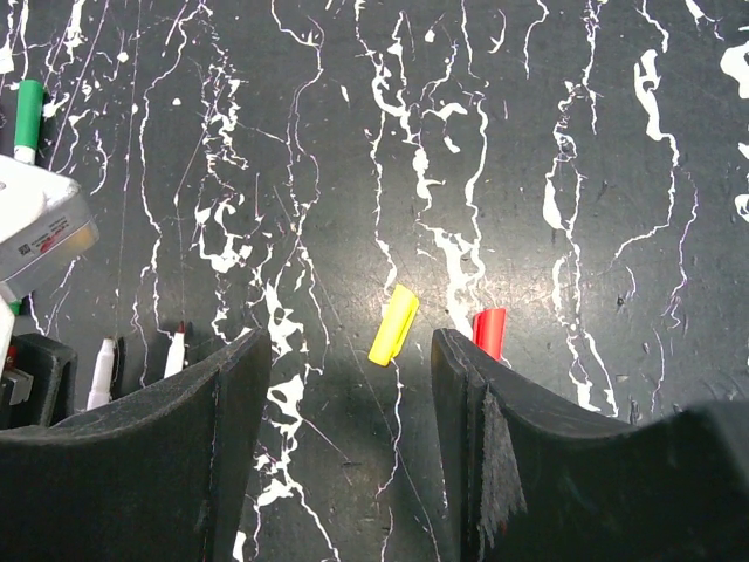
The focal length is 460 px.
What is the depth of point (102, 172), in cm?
27.3
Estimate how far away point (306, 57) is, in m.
0.270
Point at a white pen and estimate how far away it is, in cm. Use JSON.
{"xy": [100, 381], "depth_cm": 25.5}
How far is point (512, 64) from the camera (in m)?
0.258
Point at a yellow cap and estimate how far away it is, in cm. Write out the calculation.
Location: (404, 303)
Endpoints: (380, 365), (409, 291)
Size in pixels = √((409 - 380)² + (365 - 291)²) = 79 px
Actual size ≈ 4.1 cm
Distance from the camera = focal length × actual size / size in pixels = 460 × 4.1 / 79 = 23.9 cm
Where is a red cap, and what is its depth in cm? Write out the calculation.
Location: (489, 321)
Endpoints: (473, 331), (504, 334)
Size in pixels = √((504 - 473)² + (334 - 331)²) = 31 px
Actual size ≈ 1.5 cm
Distance from the camera = focal length × actual size / size in pixels = 460 × 1.5 / 31 = 22.3 cm
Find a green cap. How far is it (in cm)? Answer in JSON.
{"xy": [29, 90], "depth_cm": 27.4}
